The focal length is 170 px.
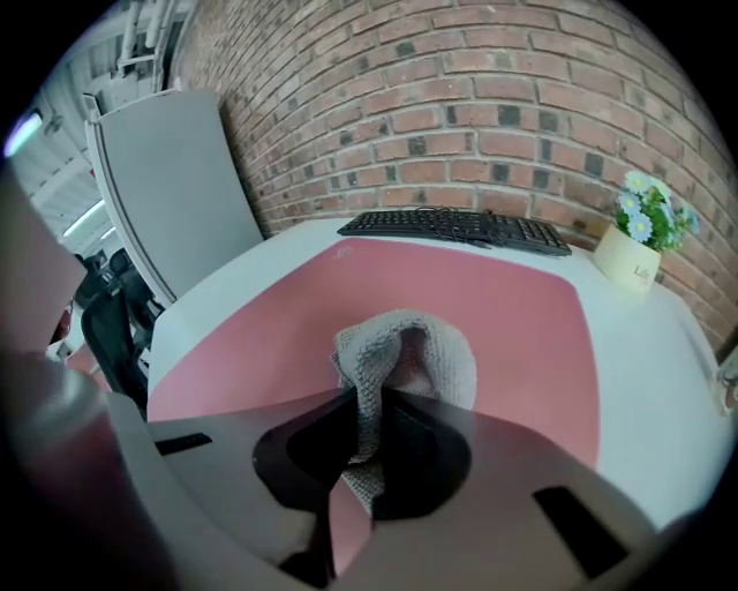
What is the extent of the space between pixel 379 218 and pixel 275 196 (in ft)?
1.886

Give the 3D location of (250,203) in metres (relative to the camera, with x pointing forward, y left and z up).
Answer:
(0.758, 0.641, 0.523)

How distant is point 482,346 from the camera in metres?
0.123

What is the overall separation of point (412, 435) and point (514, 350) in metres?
0.111

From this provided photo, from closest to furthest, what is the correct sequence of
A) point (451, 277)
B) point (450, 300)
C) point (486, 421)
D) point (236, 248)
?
point (486, 421)
point (450, 300)
point (451, 277)
point (236, 248)

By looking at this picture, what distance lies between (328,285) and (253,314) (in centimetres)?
11.0

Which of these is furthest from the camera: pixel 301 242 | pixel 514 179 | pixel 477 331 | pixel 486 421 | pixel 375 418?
pixel 301 242

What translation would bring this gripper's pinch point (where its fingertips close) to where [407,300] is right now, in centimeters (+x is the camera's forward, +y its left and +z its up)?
(7.3, -4.7, 5.3)

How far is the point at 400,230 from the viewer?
0.306 m

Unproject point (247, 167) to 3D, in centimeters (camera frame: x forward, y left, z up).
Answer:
(59.8, 57.6, 62.5)

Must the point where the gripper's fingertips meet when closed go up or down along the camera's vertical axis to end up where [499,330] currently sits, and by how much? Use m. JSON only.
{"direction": "up", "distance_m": 0.027}

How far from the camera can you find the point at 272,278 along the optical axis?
0.278 metres

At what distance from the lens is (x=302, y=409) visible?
0.232 ft

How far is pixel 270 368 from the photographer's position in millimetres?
141

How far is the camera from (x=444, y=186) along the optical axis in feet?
1.087

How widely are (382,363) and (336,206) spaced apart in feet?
1.828

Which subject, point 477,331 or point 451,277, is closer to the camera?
point 477,331

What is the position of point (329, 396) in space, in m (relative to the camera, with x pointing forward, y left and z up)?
(0.088, 0.022, -0.053)

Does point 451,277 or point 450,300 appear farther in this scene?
point 451,277

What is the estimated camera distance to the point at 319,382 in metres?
0.125

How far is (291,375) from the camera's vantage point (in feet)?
0.438

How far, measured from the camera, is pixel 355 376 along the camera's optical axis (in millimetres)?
92

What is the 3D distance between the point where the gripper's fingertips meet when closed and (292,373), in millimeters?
66

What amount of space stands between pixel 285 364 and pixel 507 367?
183 millimetres

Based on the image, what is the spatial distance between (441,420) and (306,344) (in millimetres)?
131

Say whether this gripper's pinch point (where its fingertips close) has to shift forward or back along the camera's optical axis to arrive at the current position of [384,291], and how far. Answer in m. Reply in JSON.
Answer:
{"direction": "forward", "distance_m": 0.091}

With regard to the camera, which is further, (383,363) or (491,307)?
(491,307)
